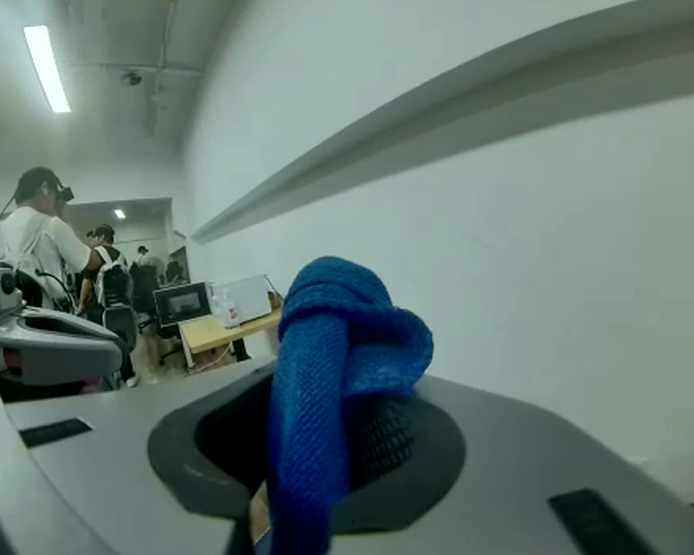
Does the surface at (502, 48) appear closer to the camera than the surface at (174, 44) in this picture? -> Yes
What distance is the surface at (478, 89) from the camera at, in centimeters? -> 47cm
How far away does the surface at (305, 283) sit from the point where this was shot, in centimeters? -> 10cm
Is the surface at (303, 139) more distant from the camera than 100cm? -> No
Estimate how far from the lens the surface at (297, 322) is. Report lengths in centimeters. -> 9cm
